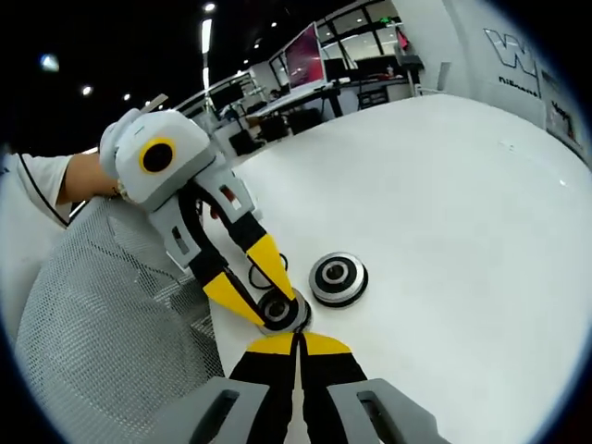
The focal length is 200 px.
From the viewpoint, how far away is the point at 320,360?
0.241 ft

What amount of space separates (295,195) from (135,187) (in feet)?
0.67

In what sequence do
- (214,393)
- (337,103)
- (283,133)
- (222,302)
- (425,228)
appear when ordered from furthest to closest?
(283,133)
(337,103)
(425,228)
(222,302)
(214,393)

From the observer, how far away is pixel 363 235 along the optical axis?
7.09 inches

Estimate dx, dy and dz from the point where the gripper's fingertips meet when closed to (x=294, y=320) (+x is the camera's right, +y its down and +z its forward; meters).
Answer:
(-0.007, -0.001, 0.005)

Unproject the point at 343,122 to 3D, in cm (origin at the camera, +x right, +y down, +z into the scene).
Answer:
(12.1, -30.3, 45.5)

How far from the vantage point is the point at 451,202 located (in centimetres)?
16.2

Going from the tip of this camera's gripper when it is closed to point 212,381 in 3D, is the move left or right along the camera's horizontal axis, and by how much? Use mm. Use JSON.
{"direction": "left", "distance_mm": 35}

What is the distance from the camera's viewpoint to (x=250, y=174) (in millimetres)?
398

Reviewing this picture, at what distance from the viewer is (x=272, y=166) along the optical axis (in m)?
0.38

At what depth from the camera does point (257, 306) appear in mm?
137

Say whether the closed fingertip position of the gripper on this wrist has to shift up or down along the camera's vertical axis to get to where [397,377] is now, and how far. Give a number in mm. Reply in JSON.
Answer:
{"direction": "down", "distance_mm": 30}

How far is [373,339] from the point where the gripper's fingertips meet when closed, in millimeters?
50

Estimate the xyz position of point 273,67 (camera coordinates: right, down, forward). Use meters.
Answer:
(-0.540, -3.595, 3.018)

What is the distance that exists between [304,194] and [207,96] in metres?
4.52

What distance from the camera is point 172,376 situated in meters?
0.12

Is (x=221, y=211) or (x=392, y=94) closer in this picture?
(x=221, y=211)

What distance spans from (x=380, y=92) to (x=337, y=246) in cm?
201.5

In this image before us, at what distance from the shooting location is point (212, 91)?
10.048 ft

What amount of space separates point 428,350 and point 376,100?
6.760 ft

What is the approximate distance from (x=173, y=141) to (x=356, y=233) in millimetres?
175

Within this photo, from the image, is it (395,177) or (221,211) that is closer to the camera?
(221,211)

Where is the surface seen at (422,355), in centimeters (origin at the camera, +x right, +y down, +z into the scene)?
(8.1, 8.0, 9.1)

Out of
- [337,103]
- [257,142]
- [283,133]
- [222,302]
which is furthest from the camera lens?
[257,142]

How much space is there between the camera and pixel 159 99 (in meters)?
2.50

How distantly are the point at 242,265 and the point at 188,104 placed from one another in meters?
4.67

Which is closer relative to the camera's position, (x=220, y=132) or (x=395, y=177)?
(x=395, y=177)
